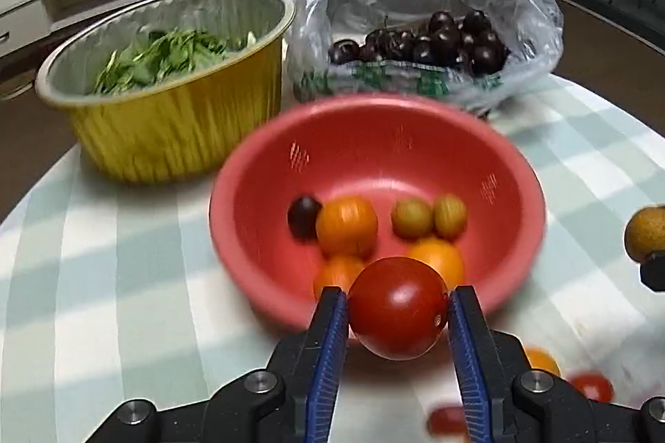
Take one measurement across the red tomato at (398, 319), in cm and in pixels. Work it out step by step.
Real span ≈ 3.1 cm
Opposite edges: (398, 256), (398, 359)
Apparent span = 359 - 256 = 103 px
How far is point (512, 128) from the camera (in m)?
0.40
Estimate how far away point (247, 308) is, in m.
0.25
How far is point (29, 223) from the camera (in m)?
0.28
